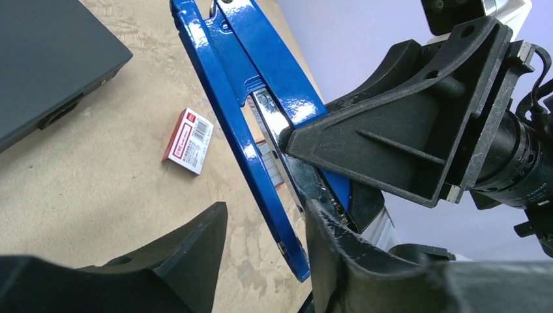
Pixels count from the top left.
Q1. Operator question: is the small red-and-white box at 190,137 to the gripper's left in this view?
[A] Yes [B] No
A1. A

Q2. How far forward, along the gripper's axis, is the small red-and-white box at 190,137 from the tips of the jaws?
[A] 62.8 cm [B] 13.4 cm [C] 29.0 cm
A2. B

